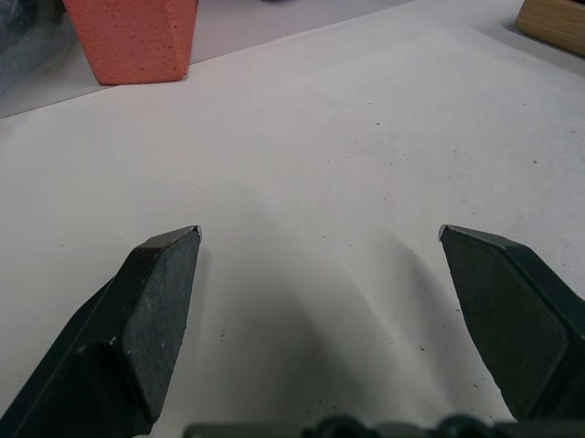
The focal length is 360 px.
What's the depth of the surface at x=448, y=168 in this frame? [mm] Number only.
155
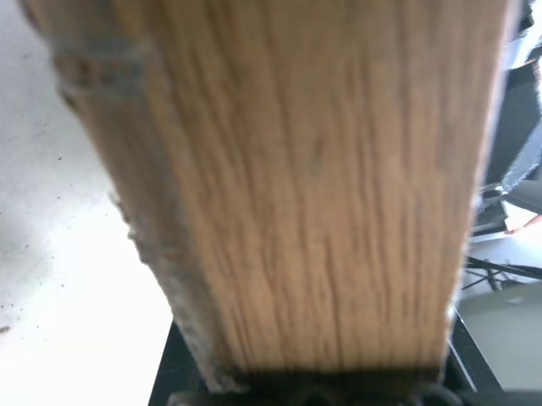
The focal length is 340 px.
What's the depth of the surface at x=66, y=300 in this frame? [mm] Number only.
134
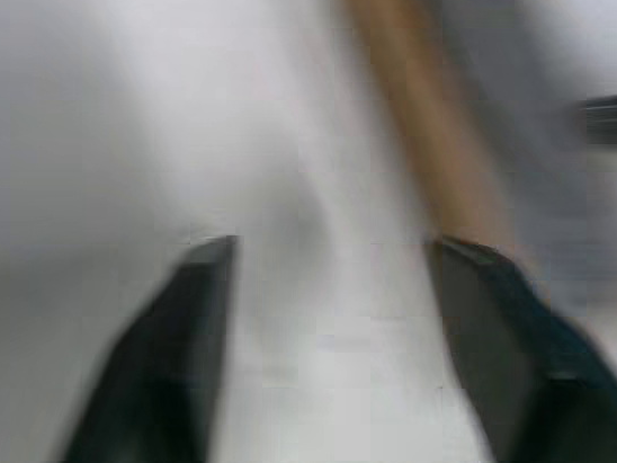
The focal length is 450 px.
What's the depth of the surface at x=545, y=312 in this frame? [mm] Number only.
70
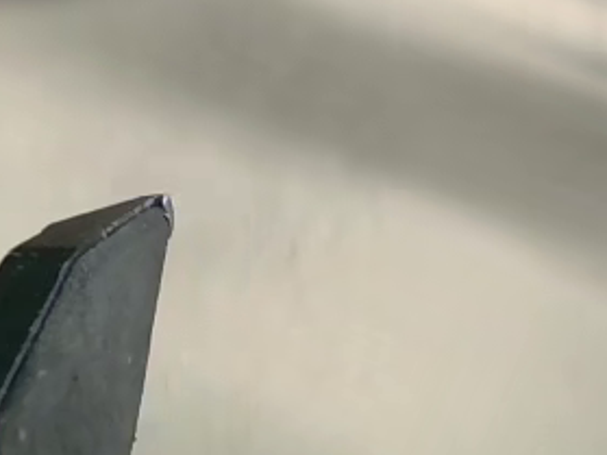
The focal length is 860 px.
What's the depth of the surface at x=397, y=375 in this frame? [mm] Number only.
224
